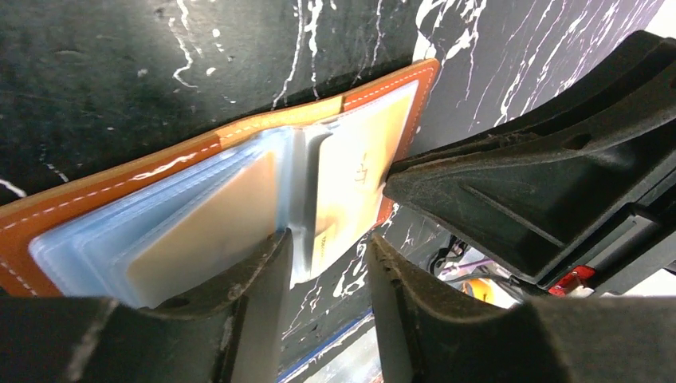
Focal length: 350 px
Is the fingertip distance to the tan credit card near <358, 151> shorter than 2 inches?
yes

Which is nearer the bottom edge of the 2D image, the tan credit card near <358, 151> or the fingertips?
the fingertips

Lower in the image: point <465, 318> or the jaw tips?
point <465, 318>

